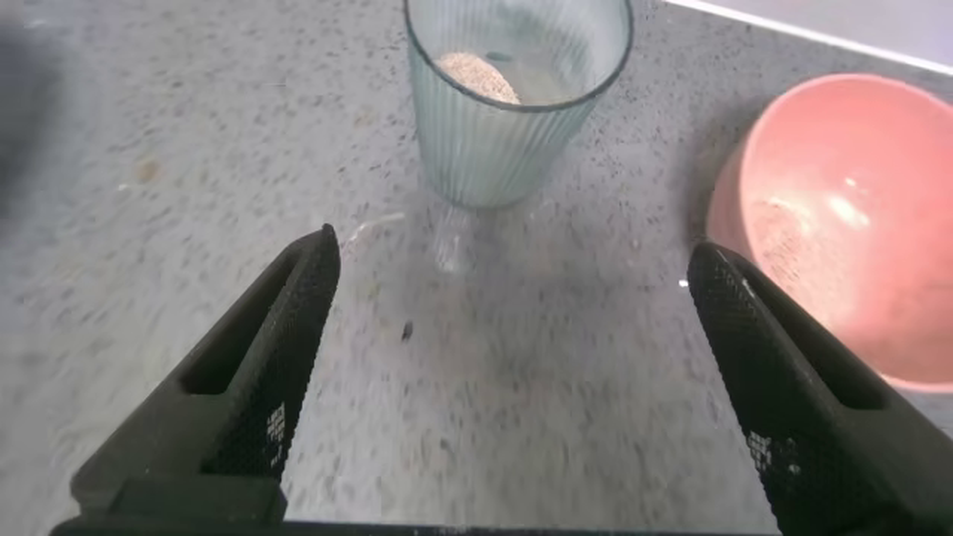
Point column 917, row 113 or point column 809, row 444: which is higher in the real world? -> point column 809, row 444
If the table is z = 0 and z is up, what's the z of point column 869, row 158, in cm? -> 4.0cm
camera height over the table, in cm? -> 24.5cm
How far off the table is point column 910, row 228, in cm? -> 3.4cm
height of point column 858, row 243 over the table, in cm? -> 1.6cm
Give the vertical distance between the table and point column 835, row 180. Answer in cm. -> 2.4cm
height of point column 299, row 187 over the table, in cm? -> 0.0cm
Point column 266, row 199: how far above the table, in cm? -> 0.0cm
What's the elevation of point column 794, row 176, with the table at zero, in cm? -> 2.1cm
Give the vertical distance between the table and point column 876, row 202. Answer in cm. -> 2.9cm
